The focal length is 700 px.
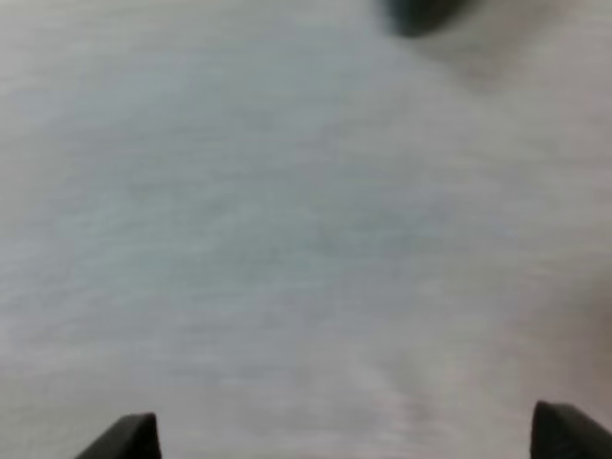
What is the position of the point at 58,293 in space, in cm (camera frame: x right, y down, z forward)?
(-15.2, 3.9, 43.5)

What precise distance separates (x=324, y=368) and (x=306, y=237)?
0.068 m

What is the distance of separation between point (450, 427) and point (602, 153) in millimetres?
140

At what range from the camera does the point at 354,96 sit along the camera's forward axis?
36.8cm

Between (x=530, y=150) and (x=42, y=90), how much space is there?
31.8cm

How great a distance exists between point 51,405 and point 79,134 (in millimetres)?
168

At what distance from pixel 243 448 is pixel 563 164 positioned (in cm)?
21.0

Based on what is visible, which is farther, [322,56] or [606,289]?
[322,56]

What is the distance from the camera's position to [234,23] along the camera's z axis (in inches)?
16.15

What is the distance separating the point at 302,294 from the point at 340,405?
0.059 m

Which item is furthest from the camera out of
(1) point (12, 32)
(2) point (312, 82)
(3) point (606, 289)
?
(1) point (12, 32)

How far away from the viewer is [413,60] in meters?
0.357

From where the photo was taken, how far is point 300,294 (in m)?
0.364

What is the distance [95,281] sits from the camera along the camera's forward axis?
0.424 metres

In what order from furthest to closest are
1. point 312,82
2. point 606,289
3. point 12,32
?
point 12,32 > point 312,82 > point 606,289

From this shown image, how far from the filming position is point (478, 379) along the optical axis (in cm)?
32.0

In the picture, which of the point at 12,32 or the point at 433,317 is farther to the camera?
the point at 12,32

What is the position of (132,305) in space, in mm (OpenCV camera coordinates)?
(-101, 44, 410)

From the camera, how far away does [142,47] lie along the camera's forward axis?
438 millimetres

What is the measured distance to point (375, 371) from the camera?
1.117 feet

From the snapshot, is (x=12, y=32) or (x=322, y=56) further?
(x=12, y=32)

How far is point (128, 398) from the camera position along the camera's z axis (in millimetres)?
399

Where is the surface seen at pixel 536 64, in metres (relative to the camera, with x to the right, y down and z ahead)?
(0.107, -0.077, 0.330)
